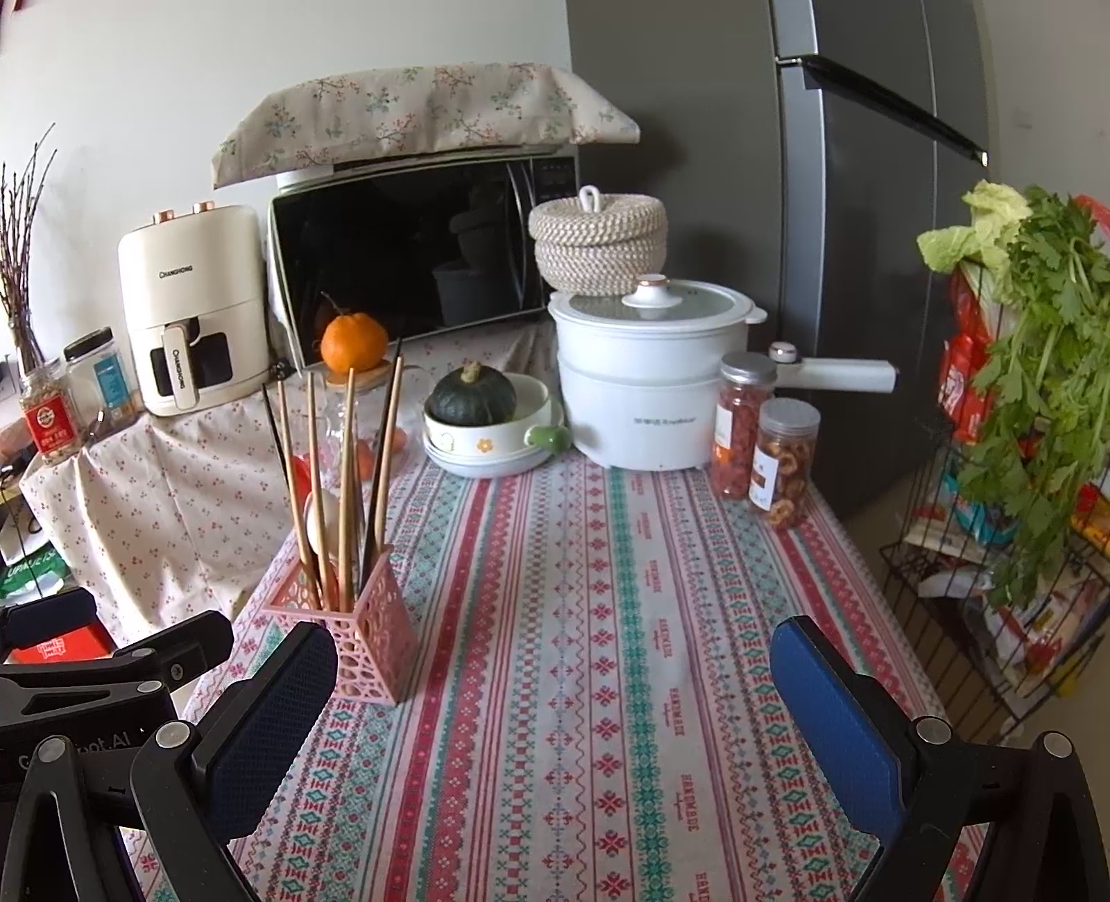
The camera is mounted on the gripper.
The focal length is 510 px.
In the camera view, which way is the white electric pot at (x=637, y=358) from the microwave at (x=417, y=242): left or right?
right
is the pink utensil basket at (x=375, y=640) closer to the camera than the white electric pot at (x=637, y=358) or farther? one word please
closer
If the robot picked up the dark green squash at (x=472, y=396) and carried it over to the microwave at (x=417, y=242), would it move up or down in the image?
up
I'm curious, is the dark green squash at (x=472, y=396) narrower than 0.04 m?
no
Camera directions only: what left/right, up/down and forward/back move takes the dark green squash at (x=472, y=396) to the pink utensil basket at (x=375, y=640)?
left: 0.027 m, then down: 0.199 m, then back: 0.253 m
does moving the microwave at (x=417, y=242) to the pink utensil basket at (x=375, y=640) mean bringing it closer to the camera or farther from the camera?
closer
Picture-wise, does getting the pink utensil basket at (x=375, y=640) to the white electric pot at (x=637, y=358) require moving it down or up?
up
